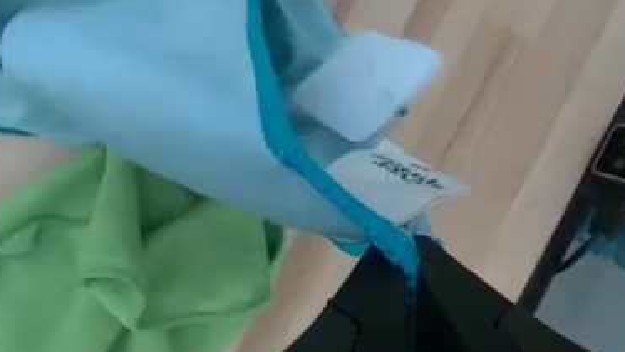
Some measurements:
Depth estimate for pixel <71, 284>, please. Depth: 32.4 centimetres.
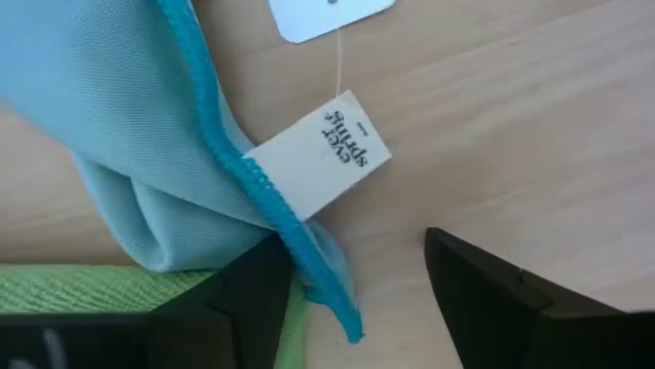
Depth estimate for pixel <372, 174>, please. Depth: 10.6 centimetres.
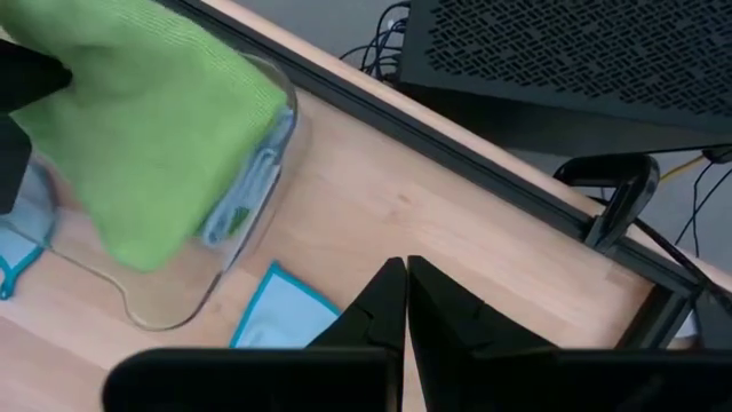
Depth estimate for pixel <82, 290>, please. Depth: 32.2 centimetres.
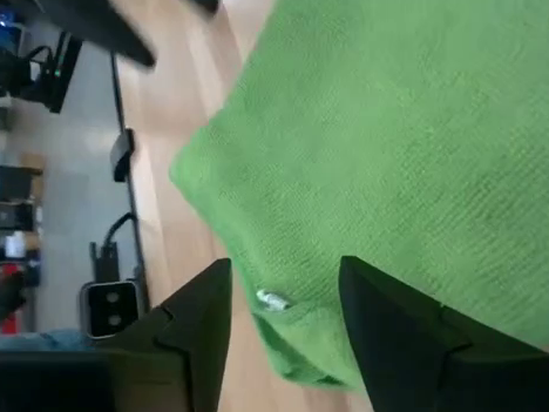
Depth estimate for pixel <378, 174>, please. Depth: 14.7 centimetres.
